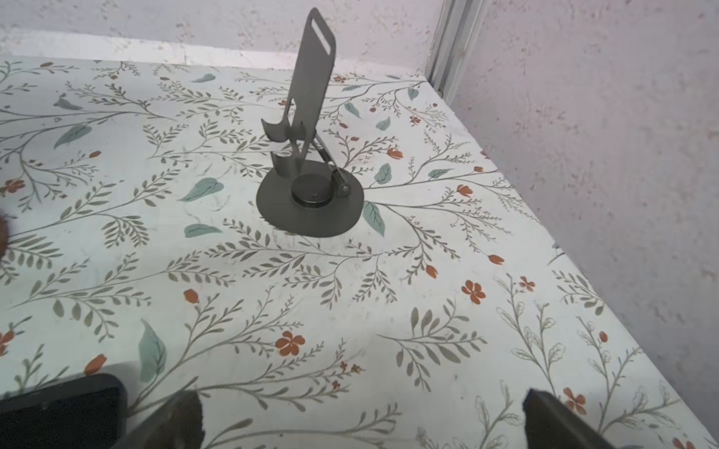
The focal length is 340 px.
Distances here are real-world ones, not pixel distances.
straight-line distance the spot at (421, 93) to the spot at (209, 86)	24.8 cm.
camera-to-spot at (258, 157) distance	28.9 cm.
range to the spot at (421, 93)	42.7 cm.
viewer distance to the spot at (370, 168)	30.6 cm.
